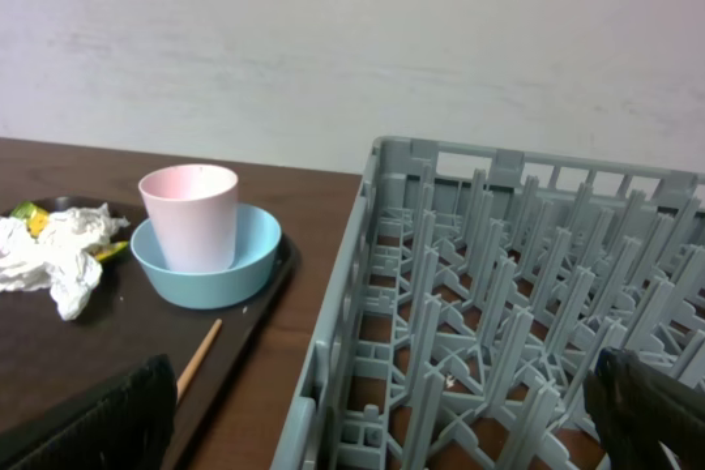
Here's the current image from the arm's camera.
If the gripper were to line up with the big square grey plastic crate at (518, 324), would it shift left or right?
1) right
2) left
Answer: 1)
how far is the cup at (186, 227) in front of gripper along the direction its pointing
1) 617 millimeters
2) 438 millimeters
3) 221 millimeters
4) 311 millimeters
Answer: 3)
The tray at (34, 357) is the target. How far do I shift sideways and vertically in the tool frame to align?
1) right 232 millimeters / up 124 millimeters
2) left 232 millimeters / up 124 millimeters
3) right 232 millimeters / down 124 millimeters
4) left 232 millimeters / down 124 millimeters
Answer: 4)
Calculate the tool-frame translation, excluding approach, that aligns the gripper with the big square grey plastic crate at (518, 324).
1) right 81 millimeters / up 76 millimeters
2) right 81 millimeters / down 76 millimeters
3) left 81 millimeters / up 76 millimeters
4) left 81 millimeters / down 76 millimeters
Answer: 2)
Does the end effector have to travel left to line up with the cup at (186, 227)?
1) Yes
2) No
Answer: 1)
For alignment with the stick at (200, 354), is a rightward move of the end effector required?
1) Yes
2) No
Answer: 2)
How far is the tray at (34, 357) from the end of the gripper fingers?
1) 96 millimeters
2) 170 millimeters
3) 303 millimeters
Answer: 3)
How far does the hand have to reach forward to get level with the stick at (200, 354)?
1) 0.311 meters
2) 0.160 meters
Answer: 2)
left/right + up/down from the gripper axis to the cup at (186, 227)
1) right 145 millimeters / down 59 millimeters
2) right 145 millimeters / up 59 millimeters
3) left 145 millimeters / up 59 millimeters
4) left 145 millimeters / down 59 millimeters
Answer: 4)
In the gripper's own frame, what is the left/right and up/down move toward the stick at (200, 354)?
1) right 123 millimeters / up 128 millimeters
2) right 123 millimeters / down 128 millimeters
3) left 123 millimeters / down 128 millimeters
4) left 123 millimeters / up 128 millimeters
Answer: 3)
